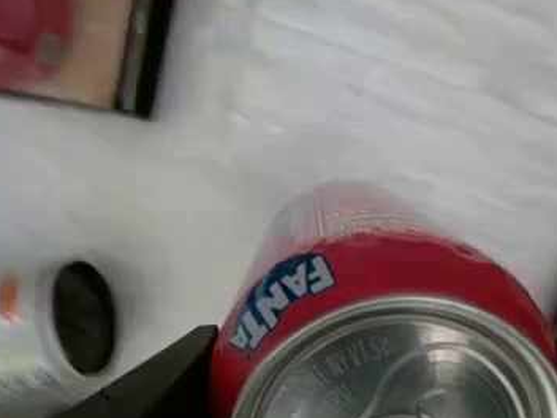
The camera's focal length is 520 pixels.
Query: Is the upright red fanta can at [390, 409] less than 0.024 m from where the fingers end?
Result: No
